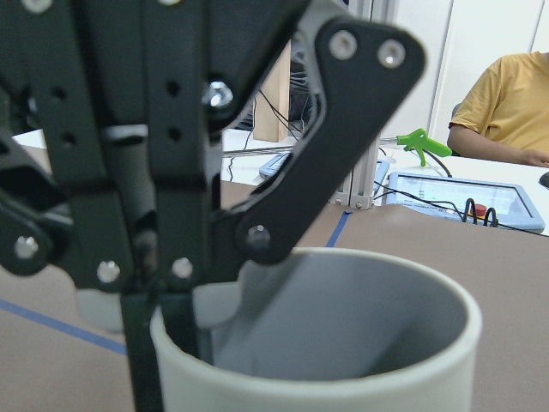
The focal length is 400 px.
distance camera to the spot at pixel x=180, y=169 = 9.0 cm
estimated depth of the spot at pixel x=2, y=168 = 10.5 cm
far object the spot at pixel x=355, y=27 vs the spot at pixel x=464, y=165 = the spot at pixel x=464, y=165
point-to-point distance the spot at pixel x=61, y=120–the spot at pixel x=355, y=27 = 6.6 cm
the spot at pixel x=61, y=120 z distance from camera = 8.7 cm
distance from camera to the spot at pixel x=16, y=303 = 41.3 cm
